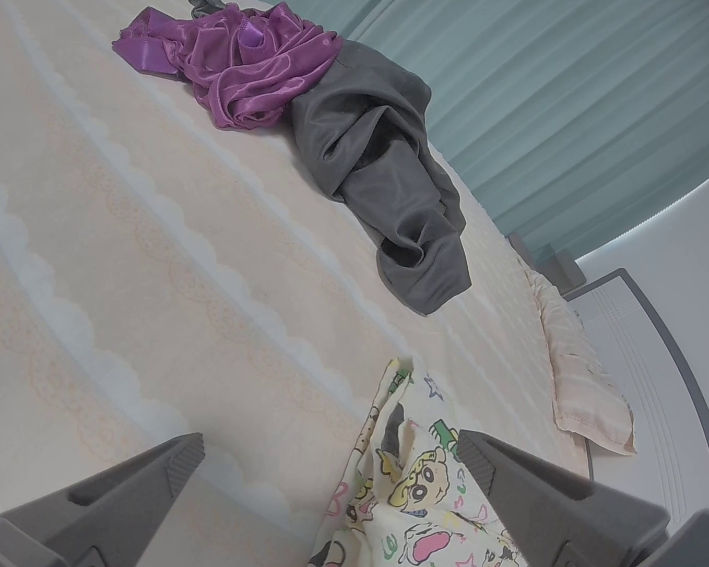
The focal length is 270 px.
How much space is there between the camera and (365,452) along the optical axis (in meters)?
0.140

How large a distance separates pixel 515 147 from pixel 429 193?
53.40 inches

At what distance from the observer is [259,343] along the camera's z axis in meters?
0.135

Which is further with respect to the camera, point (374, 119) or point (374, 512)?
point (374, 119)

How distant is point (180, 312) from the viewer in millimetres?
111

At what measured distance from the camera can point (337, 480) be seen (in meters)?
0.123

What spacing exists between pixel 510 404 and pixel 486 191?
1360 mm

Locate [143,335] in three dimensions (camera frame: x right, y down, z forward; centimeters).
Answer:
(-9.0, 2.1, 9.5)

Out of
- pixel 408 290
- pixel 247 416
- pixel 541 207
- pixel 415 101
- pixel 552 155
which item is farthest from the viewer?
pixel 541 207

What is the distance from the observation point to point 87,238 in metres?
0.092

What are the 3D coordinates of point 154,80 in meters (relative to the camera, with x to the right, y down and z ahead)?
(-0.176, -0.193, 0.176)

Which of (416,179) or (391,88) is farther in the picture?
(416,179)

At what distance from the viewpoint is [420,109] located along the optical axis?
349 millimetres

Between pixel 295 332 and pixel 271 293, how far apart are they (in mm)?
27

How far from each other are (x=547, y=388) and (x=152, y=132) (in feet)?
2.549

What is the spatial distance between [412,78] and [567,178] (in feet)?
4.713

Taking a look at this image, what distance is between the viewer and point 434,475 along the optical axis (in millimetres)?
127

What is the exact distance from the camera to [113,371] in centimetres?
7.9

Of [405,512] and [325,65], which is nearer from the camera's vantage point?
[405,512]

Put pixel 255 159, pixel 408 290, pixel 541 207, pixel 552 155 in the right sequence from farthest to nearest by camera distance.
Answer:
pixel 541 207
pixel 552 155
pixel 408 290
pixel 255 159

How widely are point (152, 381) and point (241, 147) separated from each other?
0.645ft

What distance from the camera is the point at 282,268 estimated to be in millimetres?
171

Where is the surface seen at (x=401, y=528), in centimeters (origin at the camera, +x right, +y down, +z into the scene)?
(3.3, 14.9, 12.7)
